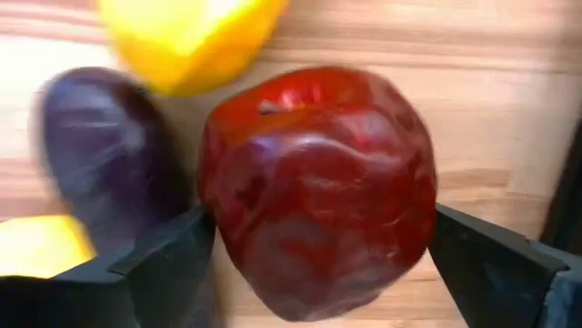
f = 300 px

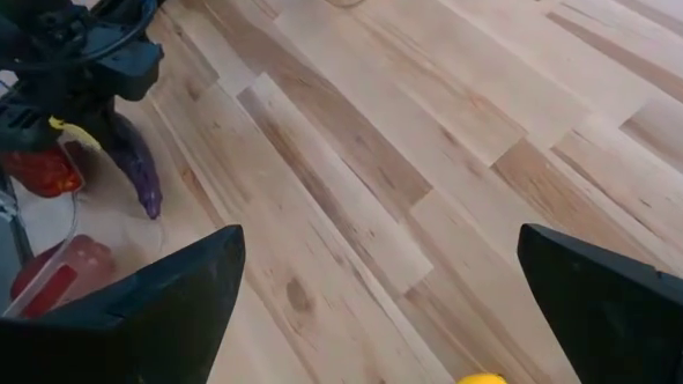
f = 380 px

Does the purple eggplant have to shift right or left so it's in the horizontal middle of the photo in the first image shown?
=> Right.
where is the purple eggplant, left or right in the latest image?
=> Left.
